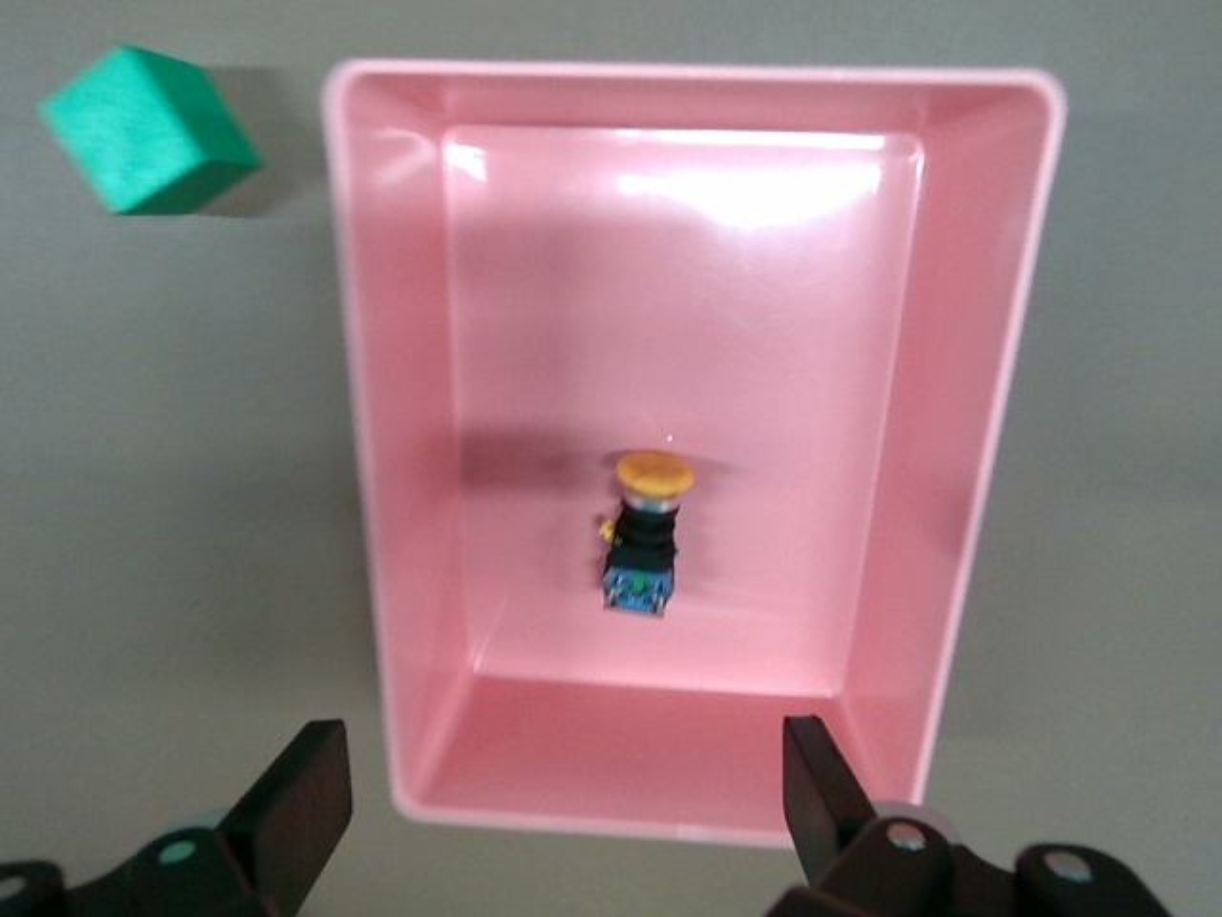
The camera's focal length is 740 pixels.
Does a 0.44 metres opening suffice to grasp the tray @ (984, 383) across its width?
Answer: yes
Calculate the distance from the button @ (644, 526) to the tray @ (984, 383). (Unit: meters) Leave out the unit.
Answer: 0.17
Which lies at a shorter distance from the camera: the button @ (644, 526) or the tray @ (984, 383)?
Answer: tray
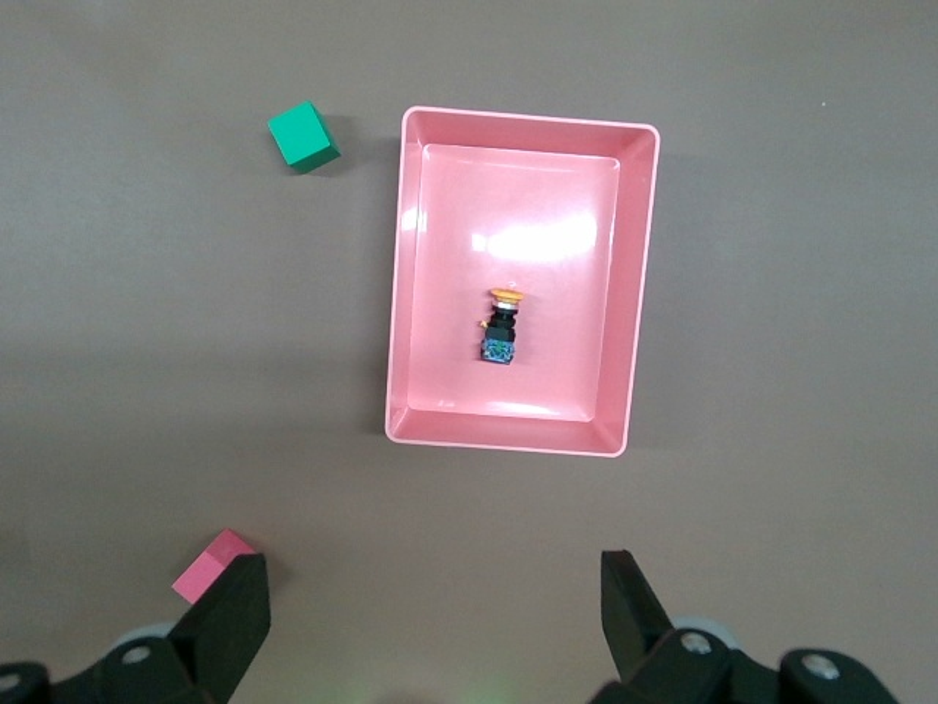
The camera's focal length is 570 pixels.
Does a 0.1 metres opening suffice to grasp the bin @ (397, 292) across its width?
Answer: no
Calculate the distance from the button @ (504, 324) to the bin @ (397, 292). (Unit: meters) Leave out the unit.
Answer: 0.13
